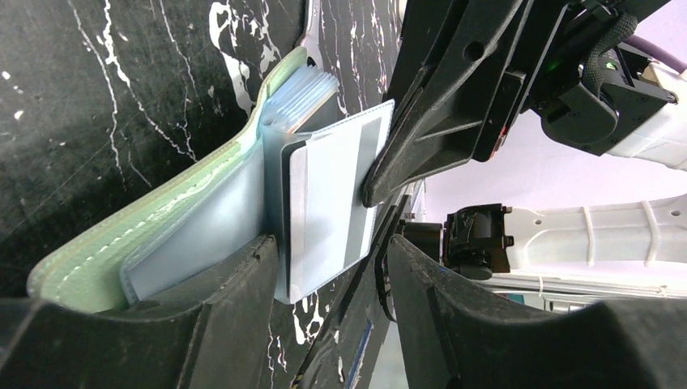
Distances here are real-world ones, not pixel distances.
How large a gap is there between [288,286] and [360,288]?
0.228 meters

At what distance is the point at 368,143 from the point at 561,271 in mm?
772

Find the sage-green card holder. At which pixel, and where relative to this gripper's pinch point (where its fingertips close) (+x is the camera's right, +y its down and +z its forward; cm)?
(155,235), offset (-4.6, -0.8, -5.6)

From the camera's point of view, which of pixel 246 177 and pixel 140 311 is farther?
pixel 246 177

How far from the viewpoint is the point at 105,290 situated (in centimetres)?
8.6

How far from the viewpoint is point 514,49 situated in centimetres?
16.8

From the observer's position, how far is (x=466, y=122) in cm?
18.0

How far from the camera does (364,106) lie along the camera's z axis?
14.16 inches

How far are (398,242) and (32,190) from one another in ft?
0.361

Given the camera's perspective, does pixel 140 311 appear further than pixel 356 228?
No

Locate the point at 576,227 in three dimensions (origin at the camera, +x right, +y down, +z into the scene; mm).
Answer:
(265, 33, 385)

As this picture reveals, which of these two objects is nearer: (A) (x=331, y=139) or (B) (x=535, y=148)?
(A) (x=331, y=139)

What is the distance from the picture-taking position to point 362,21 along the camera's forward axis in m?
0.352

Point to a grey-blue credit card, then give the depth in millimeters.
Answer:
(328, 211), 145 millimeters

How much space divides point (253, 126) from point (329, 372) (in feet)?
0.773

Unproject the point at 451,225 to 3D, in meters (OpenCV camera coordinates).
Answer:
(0.153, 0.037, 0.468)

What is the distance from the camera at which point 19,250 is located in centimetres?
8.6

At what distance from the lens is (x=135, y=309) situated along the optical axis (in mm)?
69

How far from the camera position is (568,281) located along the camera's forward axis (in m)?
0.724
